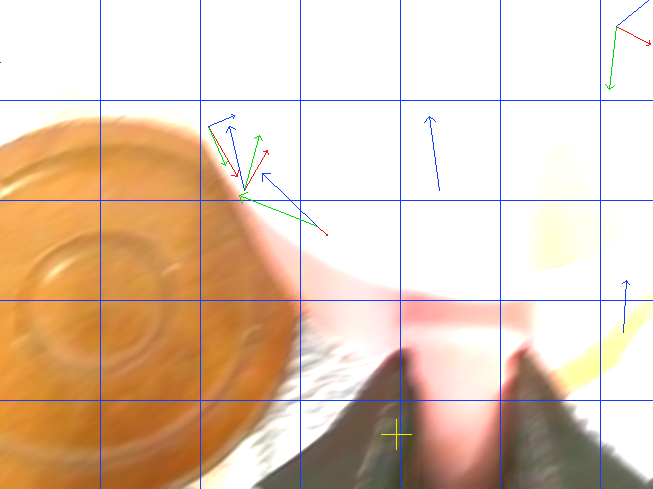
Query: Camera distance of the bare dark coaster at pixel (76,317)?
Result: 26.0 cm
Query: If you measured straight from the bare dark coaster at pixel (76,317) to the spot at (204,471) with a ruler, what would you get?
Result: 5.5 cm
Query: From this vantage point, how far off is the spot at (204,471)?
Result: 24.4 cm
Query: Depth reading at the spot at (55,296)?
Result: 26.3 cm
